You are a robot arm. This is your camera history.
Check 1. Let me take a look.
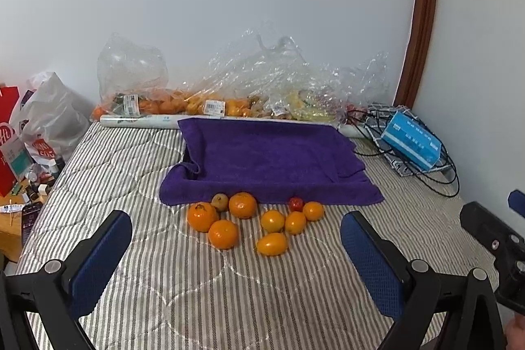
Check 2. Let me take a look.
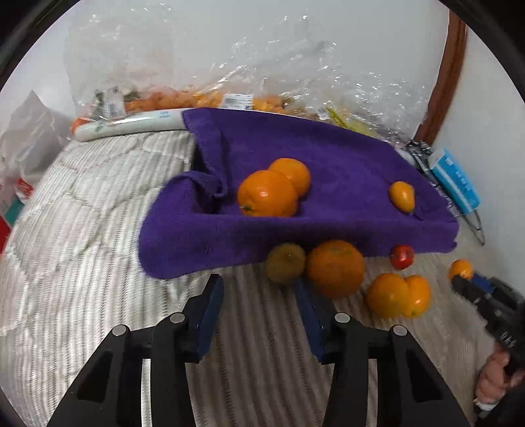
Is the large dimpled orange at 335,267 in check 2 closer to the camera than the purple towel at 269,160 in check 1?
Yes.
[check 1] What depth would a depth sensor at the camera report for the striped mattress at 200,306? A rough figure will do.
Roughly 10 in.
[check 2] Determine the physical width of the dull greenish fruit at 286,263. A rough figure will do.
Roughly 1 in.
